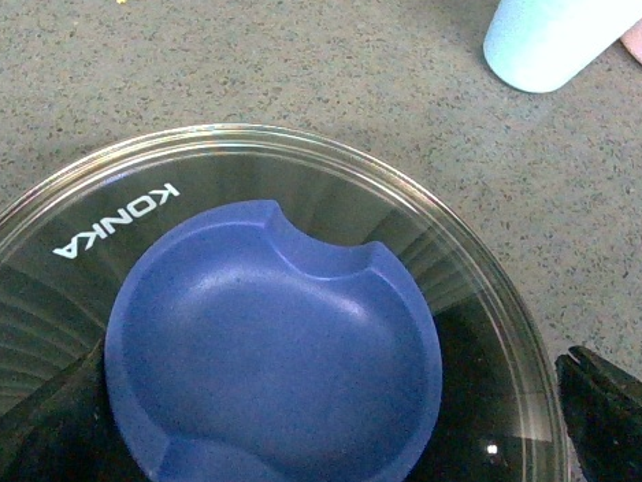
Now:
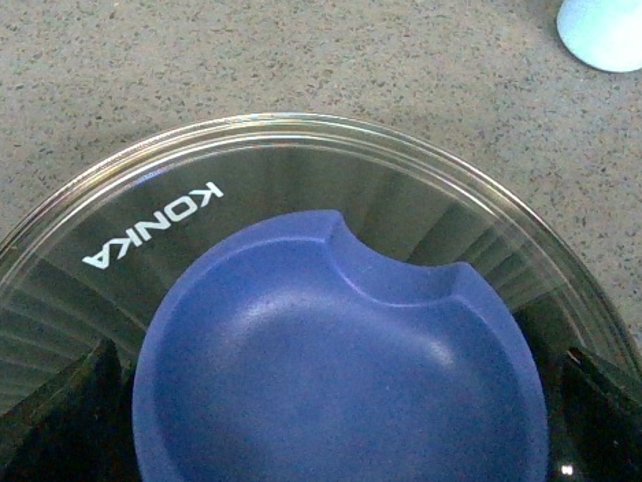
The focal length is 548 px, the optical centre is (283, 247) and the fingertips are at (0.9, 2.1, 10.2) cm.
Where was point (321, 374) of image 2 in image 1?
[261, 334]
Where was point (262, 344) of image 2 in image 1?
[212, 311]
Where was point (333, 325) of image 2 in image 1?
[271, 295]
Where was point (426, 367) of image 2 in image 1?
[349, 328]
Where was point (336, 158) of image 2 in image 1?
[282, 164]
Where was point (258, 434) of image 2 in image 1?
[208, 382]
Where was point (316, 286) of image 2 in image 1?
[258, 264]
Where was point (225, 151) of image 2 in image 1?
[180, 157]
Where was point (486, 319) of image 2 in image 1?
[396, 287]
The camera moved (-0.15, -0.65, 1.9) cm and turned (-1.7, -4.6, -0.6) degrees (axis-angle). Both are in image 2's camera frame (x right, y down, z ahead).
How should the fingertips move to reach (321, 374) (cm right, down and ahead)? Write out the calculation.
Match in image 1: (261, 334)
Lens distortion: small
With the camera's turn undone = (261, 334) rotated by (1.7, 4.6, 0.6) degrees = (304, 317)
Parallax in y = 317 - 374 = -57 px
Pixels from centre = 317 - 247 = 70 px
Depth = (focal length · move down - pixels from centre · move ahead) / parallax = (548 · (-0.65) - 70 · 1.9) / (-57) = (-356.2 - 133) / (-57) = -489.2 / (-57) = 8.6 cm
Right of the camera = (x - centre x) · depth / focal length = (321 - 283) · 8.6 / 548 = 0.6 cm
Down from the camera = (y - centre y) · depth / focal length = (374 - 247) · 8.6 / 548 = 2.0 cm
Offset = (right, down, depth) - fingertips = (0.6, 2.0, 8.6) - (0.9, 2.1, 10.2) = (-0.3, -0.1, -1.6) cm
Between the fingers? yes
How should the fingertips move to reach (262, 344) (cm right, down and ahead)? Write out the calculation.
Match in image 1: (212, 311)
Lens distortion: small
With the camera's turn undone = (212, 311) rotated by (1.7, 4.6, 0.6) degrees = (256, 294)
Parallax in y = 294 - 344 = -50 px
Pixels from centre = 294 - 247 = 47 px
Depth = (focal length · move down - pixels from centre · move ahead) / parallax = (548 · (-0.65) - 47 · 1.9) / (-50) = (-356.2 - 89.3) / (-50) = -445.5 / (-50) = 8.9 cm
Right of the camera = (x - centre x) · depth / focal length = (262 - 283) · 8.9 / 548 = -0.3 cm
Down from the camera = (y - centre y) · depth / focal length = (344 - 247) · 8.9 / 548 = 1.6 cm
Offset = (right, down, depth) - fingertips = (-0.3, 1.6, 8.9) - (0.9, 2.1, 10.2) = (-1.2, -0.5, -1.3) cm
Between the fingers? maybe
